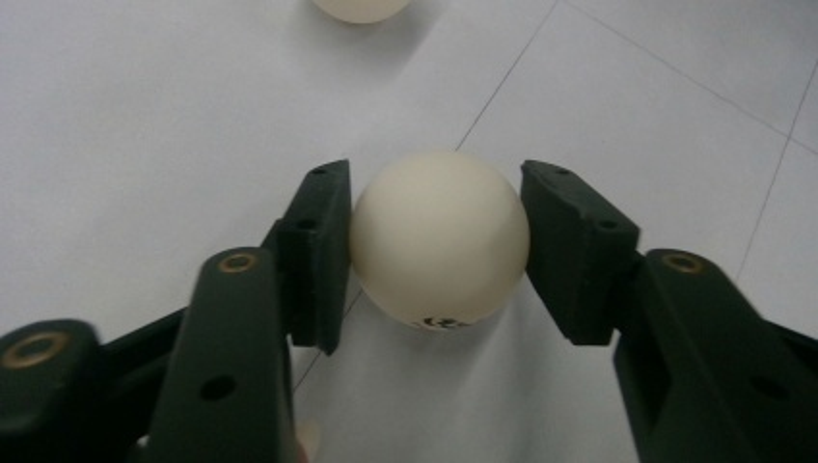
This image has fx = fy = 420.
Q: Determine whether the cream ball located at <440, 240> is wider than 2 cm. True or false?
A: True.
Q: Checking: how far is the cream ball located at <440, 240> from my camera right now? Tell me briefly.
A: Estimated at 8.4 cm.
